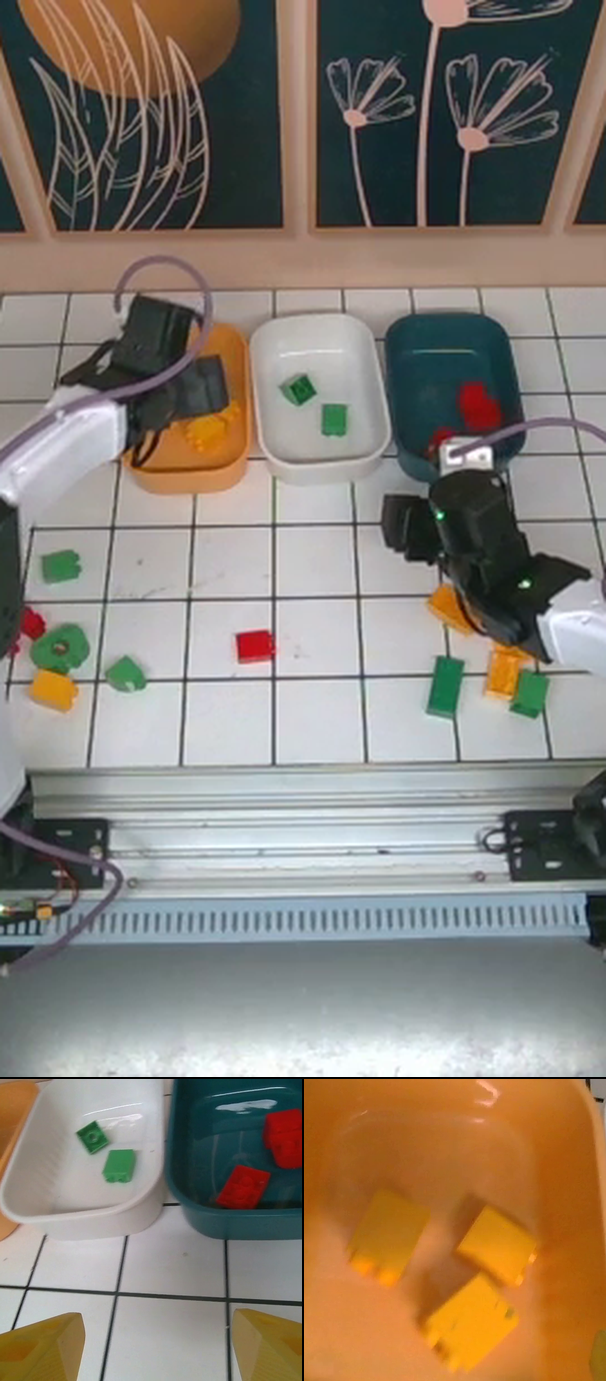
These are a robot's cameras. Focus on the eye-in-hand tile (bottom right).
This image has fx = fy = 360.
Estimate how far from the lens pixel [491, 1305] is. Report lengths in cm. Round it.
I'd estimate 19cm.
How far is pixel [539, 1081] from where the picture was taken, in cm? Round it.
I'd estimate 20cm.
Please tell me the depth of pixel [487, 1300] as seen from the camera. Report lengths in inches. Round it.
Roughly 7in.
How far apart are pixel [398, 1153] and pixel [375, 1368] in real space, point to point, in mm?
My estimate is 130mm.
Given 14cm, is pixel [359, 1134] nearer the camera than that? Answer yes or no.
No.
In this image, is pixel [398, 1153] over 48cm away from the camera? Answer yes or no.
No.
